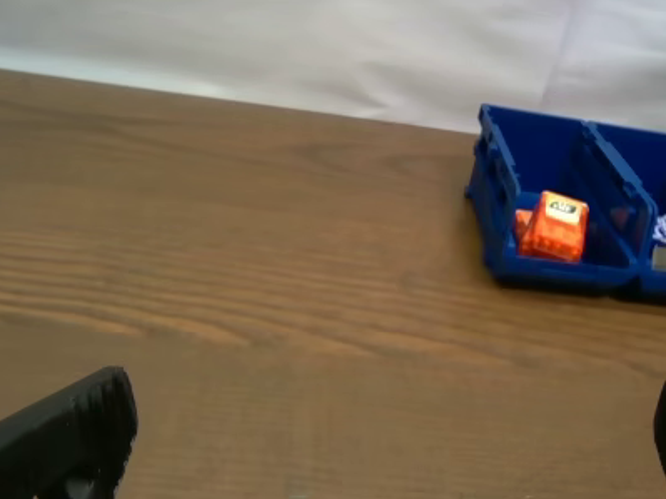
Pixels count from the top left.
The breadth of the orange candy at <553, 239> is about 39 millimetres.
